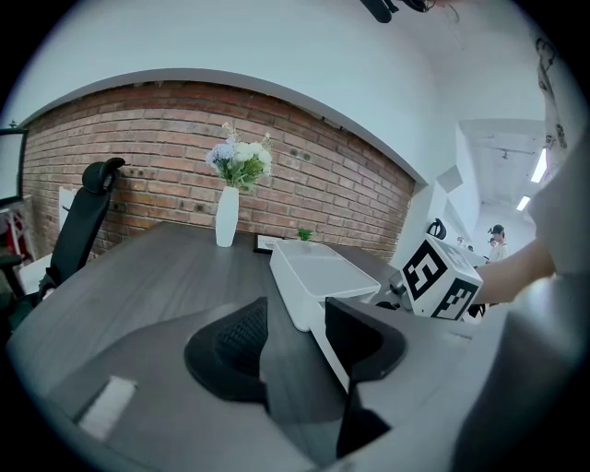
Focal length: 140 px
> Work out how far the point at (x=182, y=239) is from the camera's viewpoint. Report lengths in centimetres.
roughly 42.1 cm
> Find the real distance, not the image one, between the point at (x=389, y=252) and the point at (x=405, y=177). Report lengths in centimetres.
roughly 66.2 cm
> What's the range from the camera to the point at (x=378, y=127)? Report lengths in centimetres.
roughly 57.2 cm
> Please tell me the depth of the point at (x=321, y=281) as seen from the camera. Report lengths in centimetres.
roughly 26.5 cm
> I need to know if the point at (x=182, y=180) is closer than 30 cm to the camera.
no
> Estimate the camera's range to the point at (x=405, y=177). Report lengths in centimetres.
roughly 92.5 cm
